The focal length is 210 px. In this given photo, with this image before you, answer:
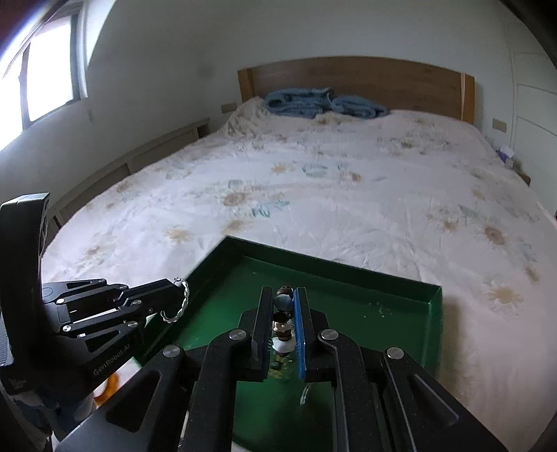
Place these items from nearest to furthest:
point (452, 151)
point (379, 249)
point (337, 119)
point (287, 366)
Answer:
point (287, 366)
point (379, 249)
point (452, 151)
point (337, 119)

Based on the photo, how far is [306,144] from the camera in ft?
2.597

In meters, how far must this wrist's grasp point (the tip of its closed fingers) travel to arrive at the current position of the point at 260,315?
0.041

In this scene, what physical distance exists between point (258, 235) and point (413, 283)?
0.814ft

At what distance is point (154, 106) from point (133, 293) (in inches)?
68.22

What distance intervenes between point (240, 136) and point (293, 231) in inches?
38.36

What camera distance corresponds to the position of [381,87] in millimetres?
1106

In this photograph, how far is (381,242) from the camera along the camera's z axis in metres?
0.305

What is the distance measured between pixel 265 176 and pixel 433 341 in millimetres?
523

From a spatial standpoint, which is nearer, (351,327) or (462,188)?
(351,327)

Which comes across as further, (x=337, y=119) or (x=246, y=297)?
(x=337, y=119)

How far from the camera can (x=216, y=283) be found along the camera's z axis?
11.09 inches

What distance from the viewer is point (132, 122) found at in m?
1.076

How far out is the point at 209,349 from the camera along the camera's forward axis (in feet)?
0.204

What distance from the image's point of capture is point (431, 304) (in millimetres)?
204

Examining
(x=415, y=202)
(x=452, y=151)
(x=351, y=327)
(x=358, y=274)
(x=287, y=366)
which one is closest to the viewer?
(x=287, y=366)

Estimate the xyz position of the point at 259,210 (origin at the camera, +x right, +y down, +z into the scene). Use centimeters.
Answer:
(-4.8, -5.2, 42.1)

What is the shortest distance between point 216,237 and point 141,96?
5.086 feet

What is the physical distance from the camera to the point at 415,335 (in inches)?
7.30

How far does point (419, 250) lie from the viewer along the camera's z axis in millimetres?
278

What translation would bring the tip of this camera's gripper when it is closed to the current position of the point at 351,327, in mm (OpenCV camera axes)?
(73, 62, 81)

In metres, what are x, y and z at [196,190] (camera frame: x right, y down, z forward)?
(-0.242, -0.129, 0.552)

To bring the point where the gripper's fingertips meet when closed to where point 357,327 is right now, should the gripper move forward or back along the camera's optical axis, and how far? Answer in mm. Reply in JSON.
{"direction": "forward", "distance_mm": 80}

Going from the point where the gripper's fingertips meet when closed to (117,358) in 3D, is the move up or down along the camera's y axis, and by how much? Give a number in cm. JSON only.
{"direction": "down", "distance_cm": 3.0}

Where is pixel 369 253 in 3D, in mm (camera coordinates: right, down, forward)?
(124, 23, 292)

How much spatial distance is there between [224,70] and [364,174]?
1.757 m

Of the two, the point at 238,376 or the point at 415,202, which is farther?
the point at 415,202
